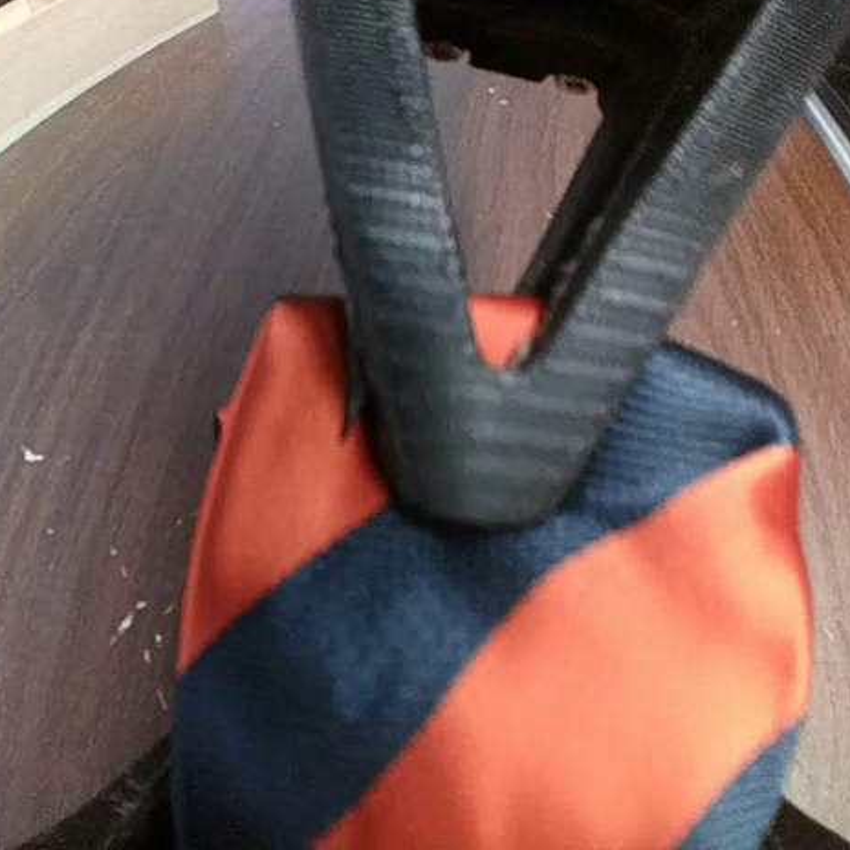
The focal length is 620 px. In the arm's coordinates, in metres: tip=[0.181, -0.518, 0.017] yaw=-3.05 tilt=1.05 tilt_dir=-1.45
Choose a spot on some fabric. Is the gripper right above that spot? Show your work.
Fabric: pixel (574, 680)
Spot straight below the gripper: (439, 748)
Offset right in the picture: about 0.014 m
Offset up in the picture: about -0.001 m
Picture right, in the arm's axes = (cos(yaw), sin(yaw)) = (cos(-3.05), sin(-3.05)) = (-0.996, -0.091)
Picture up, in the arm's axes = (-sin(yaw), cos(yaw)) = (0.091, -0.996)
Move = offset right * picture right + offset up * picture up = 0.014 * (-0.996, -0.091) + (-0.001) * (0.091, -0.996) = (-0.014, 0.000) m
Target = tip + move = (0.181, -0.518) + (-0.014, 0.000) = (0.167, -0.518) m
Distance to move = sqrt((-0.014)^2 + 0.000^2) = 0.014 m
Lined up (within 0.02 m)? 0.014 < 0.02, so yes
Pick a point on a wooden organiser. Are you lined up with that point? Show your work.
Wooden organiser: pixel (48, 44)
Spot straight below the gripper: (439, 748)
Offset right in the picture: about -0.190 m
Offset up in the picture: about 0.274 m
Picture right, in the arm's axes = (cos(yaw), sin(yaw)) = (cos(-3.05), sin(-3.05)) = (-0.996, -0.091)
Picture up, in the arm's axes = (-sin(yaw), cos(yaw)) = (0.091, -0.996)
Move = offset right * picture right + offset up * picture up = -0.190 * (-0.996, -0.091) + 0.274 * (0.091, -0.996) = (0.214, -0.256) m
Target = tip + move = (0.181, -0.518) + (0.214, -0.256) = (0.395, -0.774) m
Distance to move = sqrt(0.214^2 + (-0.256)^2) = 0.334 m
Lined up (within 0.02 m)? 0.334 >= 0.02, so no
